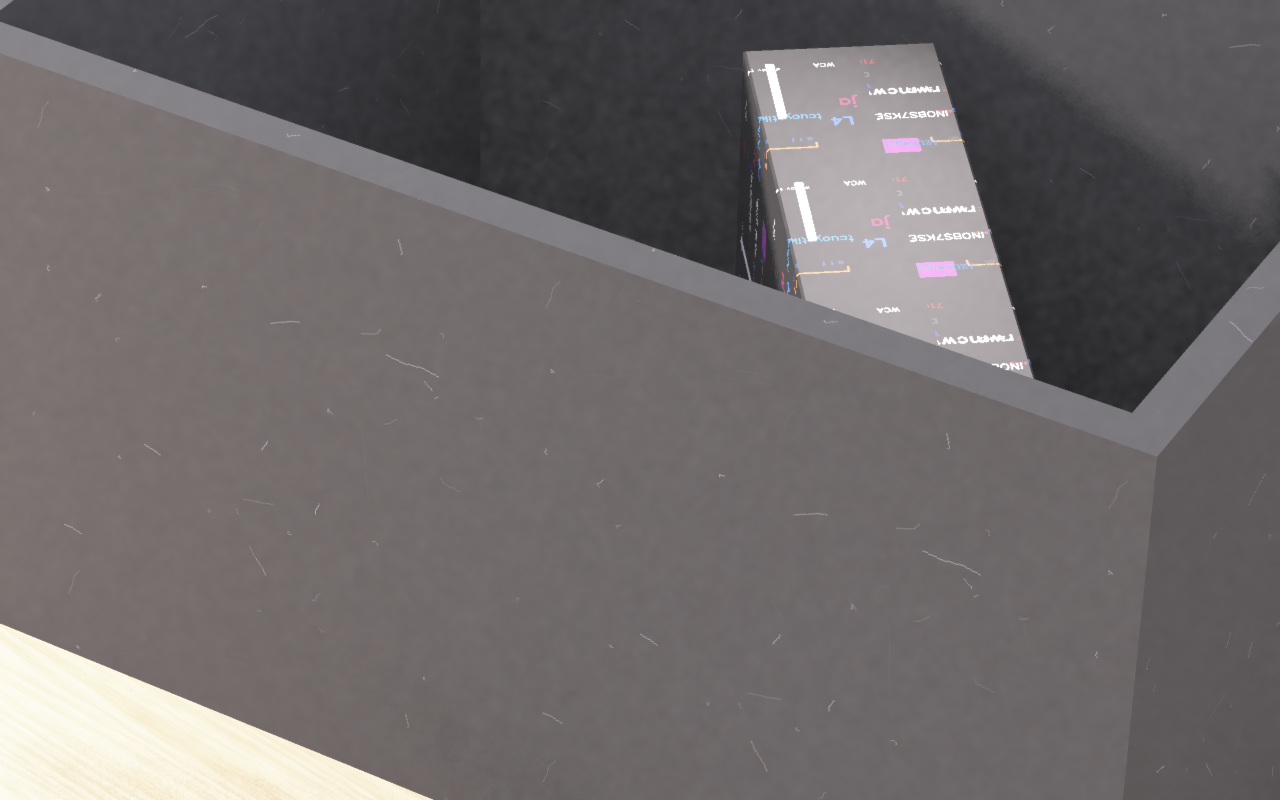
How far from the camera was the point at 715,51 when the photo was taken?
165.3cm

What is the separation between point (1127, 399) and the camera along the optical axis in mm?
1638

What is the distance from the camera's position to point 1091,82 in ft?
5.174

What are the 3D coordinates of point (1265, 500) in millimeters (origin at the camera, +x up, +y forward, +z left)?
(-28, 1361, -176)

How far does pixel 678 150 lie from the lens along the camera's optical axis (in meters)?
1.685

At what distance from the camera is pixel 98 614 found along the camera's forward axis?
4.986 feet

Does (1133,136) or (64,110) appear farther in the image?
(1133,136)

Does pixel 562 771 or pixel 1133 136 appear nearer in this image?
pixel 562 771

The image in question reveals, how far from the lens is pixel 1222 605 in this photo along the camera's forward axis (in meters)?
1.357

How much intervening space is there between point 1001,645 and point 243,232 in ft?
0.828

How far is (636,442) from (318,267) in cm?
10.8

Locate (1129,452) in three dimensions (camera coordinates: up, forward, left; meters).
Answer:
(-0.014, 1.267, -0.128)

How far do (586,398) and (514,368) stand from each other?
0.024 meters

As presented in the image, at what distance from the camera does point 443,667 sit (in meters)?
1.449

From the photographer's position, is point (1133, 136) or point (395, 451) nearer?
point (395, 451)

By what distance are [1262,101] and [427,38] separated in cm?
30.1

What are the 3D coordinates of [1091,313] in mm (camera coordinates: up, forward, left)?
(29, 1627, -151)

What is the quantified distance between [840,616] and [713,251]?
0.368 metres

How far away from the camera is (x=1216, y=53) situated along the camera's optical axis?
154.5 cm

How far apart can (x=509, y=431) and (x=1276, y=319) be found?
0.222 meters

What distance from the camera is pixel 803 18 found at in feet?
5.334
